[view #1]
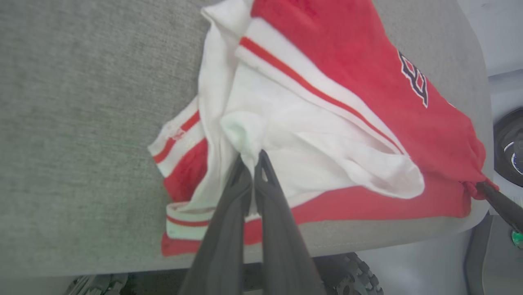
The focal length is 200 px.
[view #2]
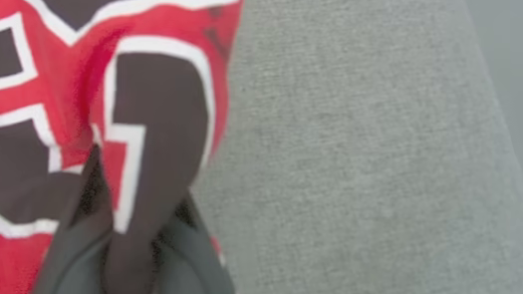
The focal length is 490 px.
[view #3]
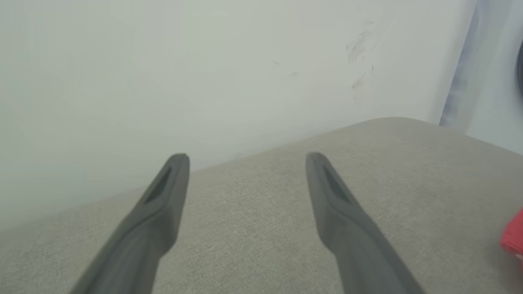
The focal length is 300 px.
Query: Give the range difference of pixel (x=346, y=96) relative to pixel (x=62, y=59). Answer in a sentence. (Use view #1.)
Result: The camera's distance to pixel (x=346, y=96) is greater than its distance to pixel (x=62, y=59) by 7.4 centimetres.
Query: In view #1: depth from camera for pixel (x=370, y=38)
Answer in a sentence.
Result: Relative to the camera, pixel (x=370, y=38) sits at a depth of 15.5 centimetres.
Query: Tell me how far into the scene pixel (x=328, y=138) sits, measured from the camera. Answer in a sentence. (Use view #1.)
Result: In camera coordinates, pixel (x=328, y=138) has a depth of 14.3 centimetres.
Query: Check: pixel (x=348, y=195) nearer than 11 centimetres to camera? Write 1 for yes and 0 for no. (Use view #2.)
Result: 0
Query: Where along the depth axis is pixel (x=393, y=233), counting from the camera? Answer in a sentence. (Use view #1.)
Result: Relative to the camera, pixel (x=393, y=233) sits at a depth of 22.8 centimetres.
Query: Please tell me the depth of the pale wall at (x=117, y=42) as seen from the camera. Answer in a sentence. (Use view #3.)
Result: Relative to the camera, the pale wall at (x=117, y=42) sits at a depth of 41.9 centimetres.
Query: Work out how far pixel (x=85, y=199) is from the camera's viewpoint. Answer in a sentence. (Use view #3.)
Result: The camera is separated from pixel (x=85, y=199) by 47.3 centimetres.
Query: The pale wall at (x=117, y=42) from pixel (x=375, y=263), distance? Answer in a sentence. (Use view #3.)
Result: In the real scene, the pale wall at (x=117, y=42) and pixel (x=375, y=263) are separated by 45.9 centimetres, point to point.
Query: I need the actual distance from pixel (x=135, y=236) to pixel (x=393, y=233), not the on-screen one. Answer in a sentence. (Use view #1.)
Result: The distance separating pixel (x=135, y=236) and pixel (x=393, y=233) is roughly 26.2 centimetres.
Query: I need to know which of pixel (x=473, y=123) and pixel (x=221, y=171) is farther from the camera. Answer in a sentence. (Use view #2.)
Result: Seen from the camera, of pixel (x=473, y=123) and pixel (x=221, y=171) the further one is pixel (x=473, y=123).
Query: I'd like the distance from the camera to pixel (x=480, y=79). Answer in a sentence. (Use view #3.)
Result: The estimated depth of pixel (x=480, y=79) from the camera is 89.2 centimetres.
